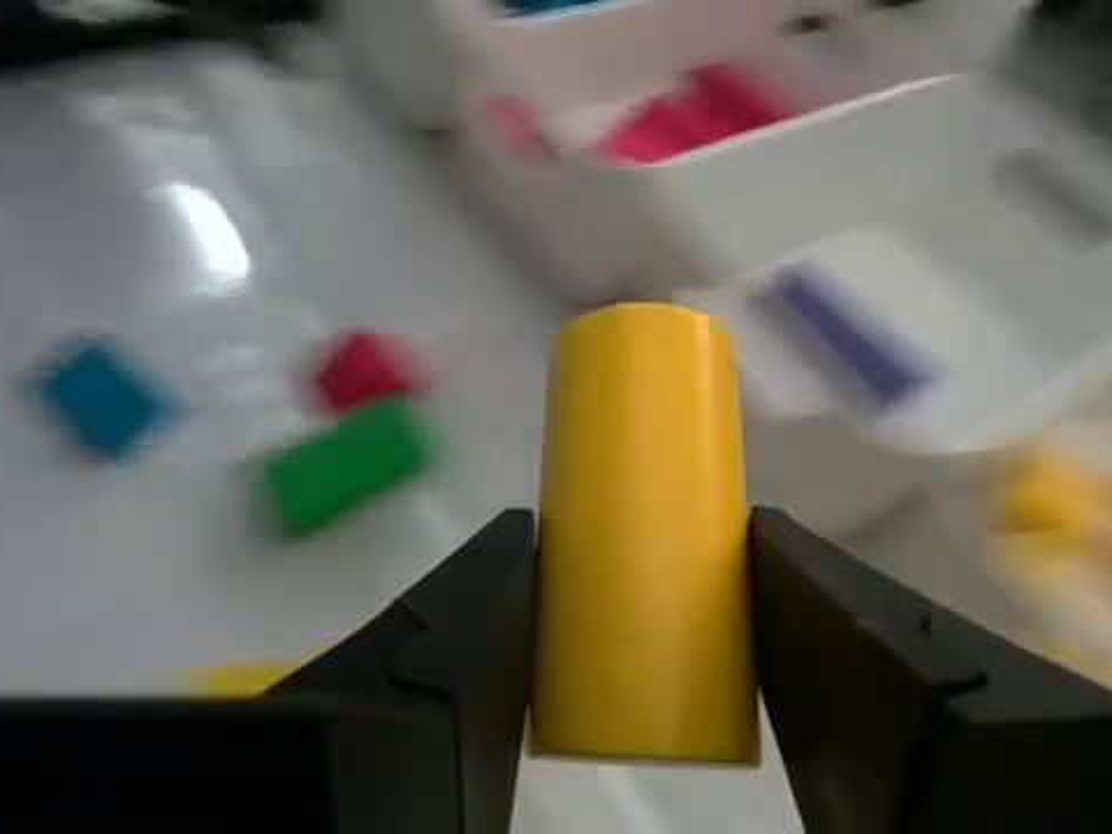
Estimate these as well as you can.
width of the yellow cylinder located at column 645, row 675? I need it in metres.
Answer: 0.026
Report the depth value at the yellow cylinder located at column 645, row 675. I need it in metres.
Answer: 0.085
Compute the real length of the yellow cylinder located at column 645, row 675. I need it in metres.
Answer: 0.059
